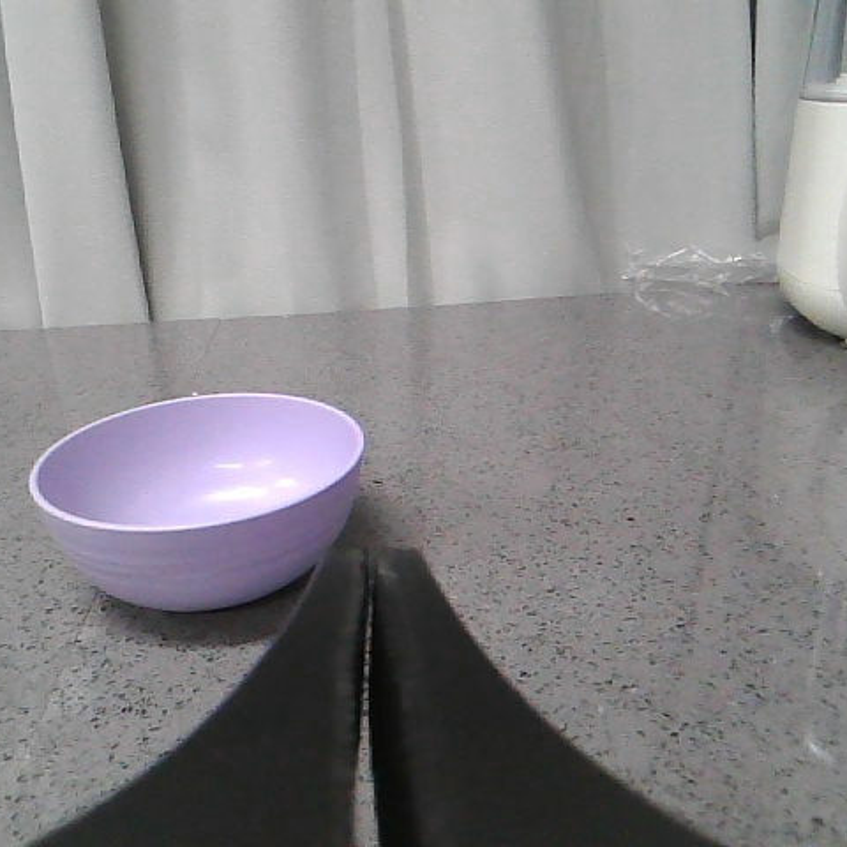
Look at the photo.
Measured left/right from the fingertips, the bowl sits 7.6 cm left.
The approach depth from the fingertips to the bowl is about 26.1 cm.
